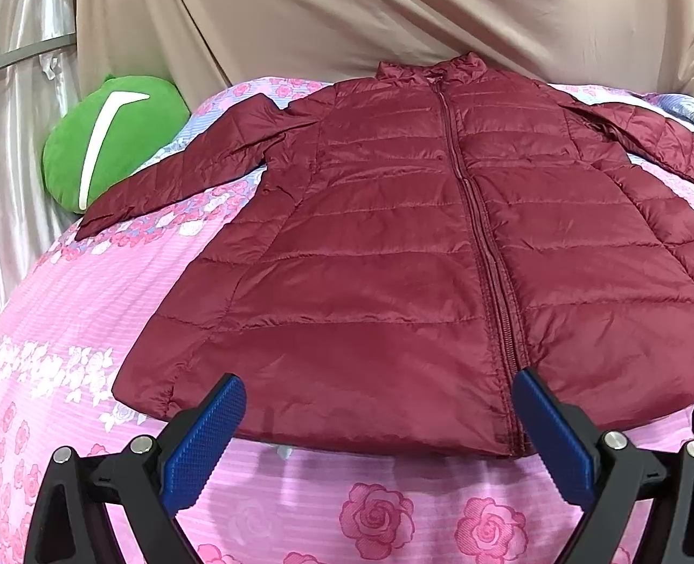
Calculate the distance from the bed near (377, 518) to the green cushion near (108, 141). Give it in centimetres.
73.3 cm
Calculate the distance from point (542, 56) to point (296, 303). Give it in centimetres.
61.5 cm
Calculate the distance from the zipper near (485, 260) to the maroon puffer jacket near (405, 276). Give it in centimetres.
5.8 cm
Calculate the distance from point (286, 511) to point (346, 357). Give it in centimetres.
9.0 cm
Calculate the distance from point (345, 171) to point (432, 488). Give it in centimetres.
32.7 cm
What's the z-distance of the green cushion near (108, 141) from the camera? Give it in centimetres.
49.2 cm
